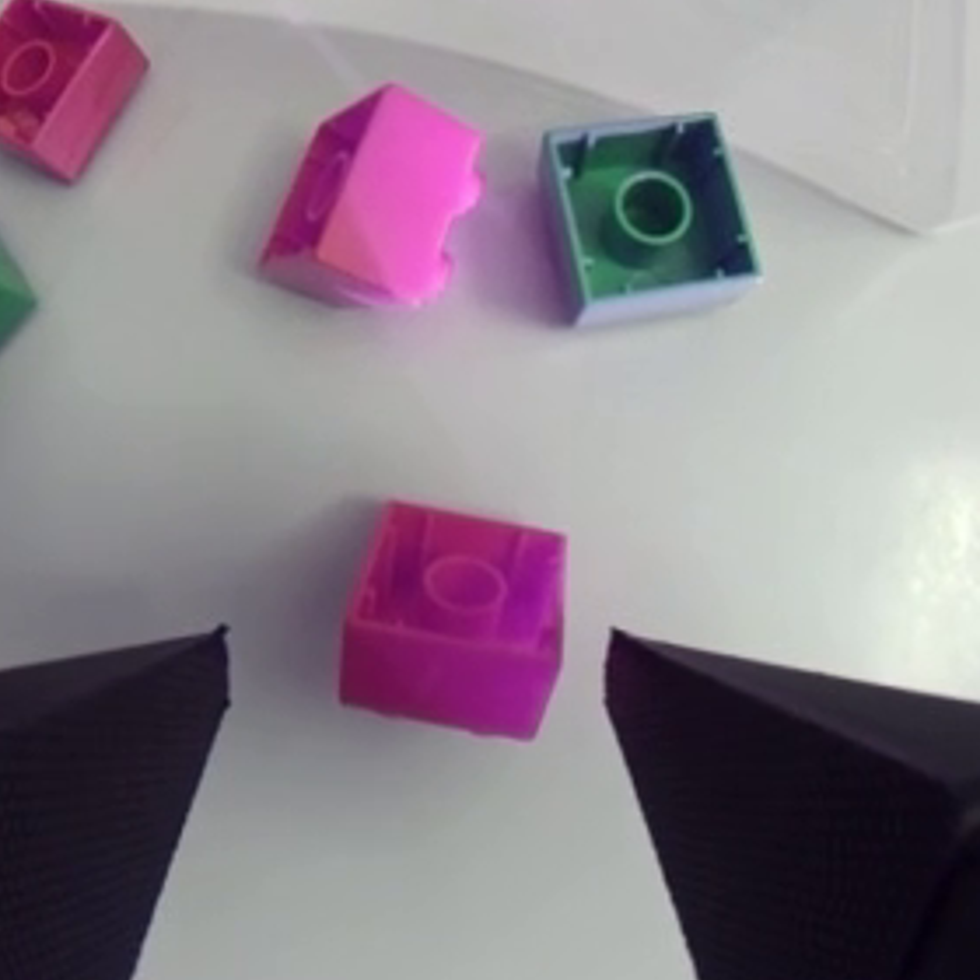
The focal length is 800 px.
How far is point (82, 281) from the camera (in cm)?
15.3
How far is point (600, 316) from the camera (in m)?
0.132
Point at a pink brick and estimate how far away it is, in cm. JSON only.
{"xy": [463, 586], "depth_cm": 12.0}
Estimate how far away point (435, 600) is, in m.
0.116
